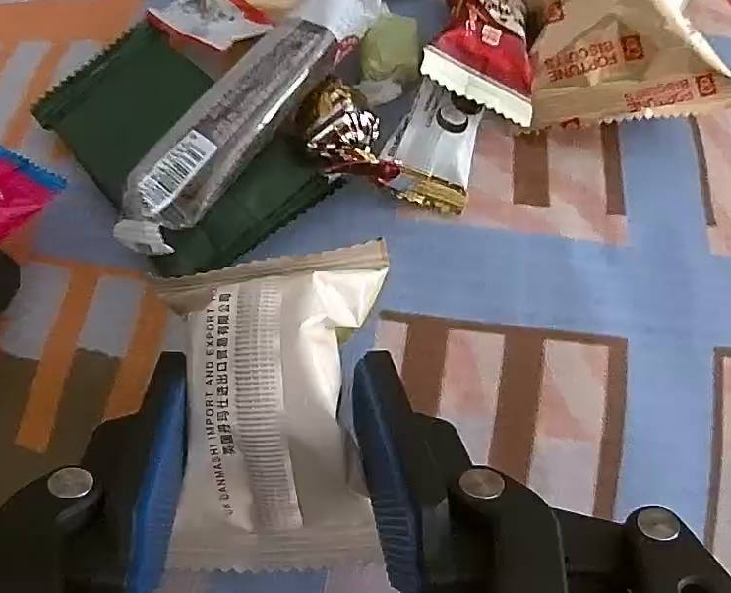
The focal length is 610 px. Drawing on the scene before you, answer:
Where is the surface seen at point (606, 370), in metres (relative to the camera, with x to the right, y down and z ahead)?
(0.059, 0.019, 0.139)

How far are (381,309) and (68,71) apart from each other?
0.142 meters

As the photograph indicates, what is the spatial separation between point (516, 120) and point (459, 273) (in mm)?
43

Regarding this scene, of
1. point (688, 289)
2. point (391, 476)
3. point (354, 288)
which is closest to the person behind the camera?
point (391, 476)

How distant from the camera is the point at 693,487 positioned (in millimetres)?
127

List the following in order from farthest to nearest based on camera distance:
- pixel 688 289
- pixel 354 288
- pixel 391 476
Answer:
pixel 688 289, pixel 354 288, pixel 391 476

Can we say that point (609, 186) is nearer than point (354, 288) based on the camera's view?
No

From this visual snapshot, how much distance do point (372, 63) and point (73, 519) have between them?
0.140 meters

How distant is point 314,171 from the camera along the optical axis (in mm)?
151

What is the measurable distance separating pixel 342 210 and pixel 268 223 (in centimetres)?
2.2

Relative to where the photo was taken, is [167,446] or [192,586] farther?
[192,586]

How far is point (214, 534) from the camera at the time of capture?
0.105 meters

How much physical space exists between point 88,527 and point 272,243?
9.7 centimetres

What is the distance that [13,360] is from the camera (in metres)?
0.148

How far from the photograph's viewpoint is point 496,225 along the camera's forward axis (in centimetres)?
15.4

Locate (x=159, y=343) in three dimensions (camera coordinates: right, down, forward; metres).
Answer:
(-0.052, 0.013, 0.148)

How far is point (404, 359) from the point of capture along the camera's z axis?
0.471 ft

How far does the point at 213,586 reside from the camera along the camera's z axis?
125 millimetres

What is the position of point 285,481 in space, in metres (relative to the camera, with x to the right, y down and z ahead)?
(-0.013, 0.033, 0.105)

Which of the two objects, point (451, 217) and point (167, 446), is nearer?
point (167, 446)

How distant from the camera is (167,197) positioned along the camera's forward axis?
131mm

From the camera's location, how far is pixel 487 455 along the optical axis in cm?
13.4

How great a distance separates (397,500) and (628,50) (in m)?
0.128
